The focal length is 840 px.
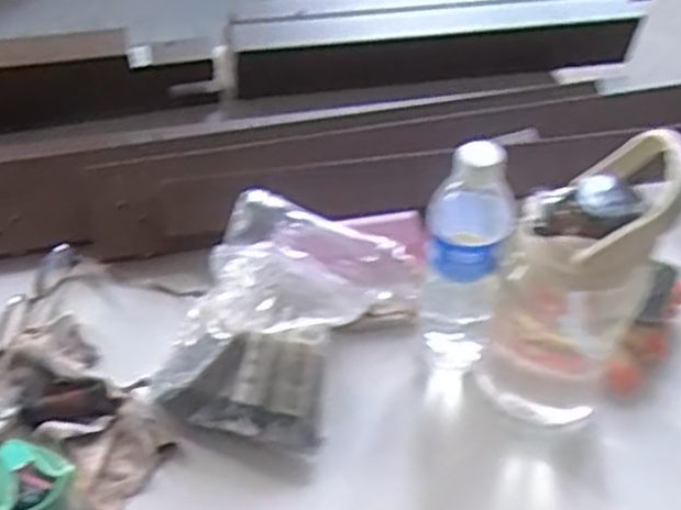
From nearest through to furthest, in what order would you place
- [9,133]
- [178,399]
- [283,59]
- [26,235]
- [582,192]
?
[582,192]
[178,399]
[26,235]
[9,133]
[283,59]

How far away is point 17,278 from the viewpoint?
0.808m

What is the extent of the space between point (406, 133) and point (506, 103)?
0.135 m

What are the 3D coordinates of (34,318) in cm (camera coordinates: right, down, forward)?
(-28.2, 5.8, 77.7)

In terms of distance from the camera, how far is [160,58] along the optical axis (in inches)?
39.53

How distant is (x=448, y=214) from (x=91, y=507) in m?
0.365

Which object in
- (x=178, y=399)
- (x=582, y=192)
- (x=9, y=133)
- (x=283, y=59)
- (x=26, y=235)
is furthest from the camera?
(x=283, y=59)

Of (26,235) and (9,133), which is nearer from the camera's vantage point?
(26,235)

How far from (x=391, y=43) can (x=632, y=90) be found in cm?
32.2

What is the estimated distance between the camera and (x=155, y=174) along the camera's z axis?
0.861m

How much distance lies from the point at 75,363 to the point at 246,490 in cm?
19.3

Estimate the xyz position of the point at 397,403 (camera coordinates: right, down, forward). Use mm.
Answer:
(51, 132, 746)

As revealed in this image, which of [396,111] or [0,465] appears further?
[396,111]

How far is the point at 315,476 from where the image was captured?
68.9 centimetres

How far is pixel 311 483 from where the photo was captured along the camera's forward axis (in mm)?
686

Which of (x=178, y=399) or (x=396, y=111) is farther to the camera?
(x=396, y=111)

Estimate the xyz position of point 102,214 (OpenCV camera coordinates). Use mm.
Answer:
(-238, -40, 845)

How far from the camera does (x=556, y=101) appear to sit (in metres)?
1.015

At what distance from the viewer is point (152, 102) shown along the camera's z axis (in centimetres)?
102.6

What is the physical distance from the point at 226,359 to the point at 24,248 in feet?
0.931

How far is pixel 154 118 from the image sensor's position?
1.034 metres

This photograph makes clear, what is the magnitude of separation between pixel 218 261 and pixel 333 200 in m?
0.218

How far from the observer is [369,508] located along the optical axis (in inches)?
26.64
